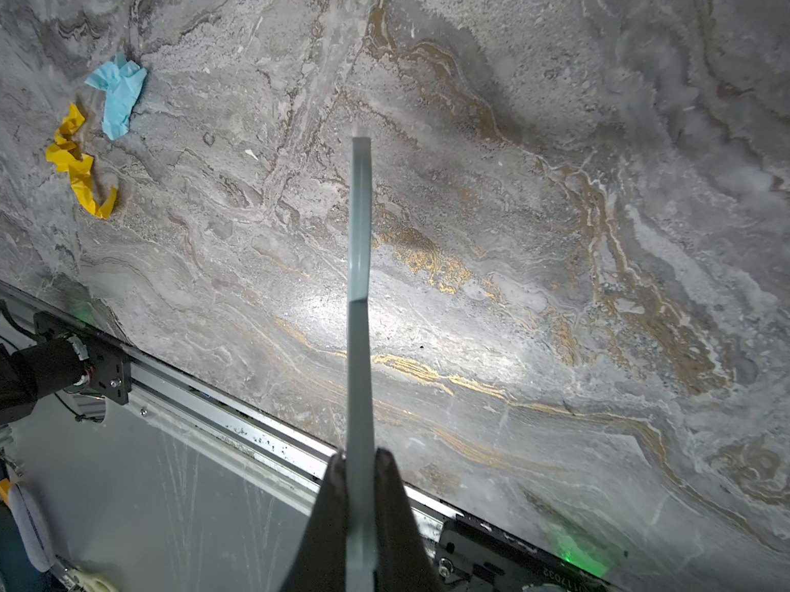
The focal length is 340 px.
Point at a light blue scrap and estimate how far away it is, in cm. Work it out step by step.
Pixel: (119, 76)
Edge pixels: (101, 122), (123, 54)
Size in pixels = sqrt((123 - 101)^2 + (122 - 54)^2) = 71 px
Real size: about 6.6 cm
Distance from the camera = focal length * real size / size in pixels = 340 * 6.6 / 71 = 31.6 cm
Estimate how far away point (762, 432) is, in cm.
19.8
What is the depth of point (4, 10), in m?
0.41
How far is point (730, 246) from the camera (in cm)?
18.8
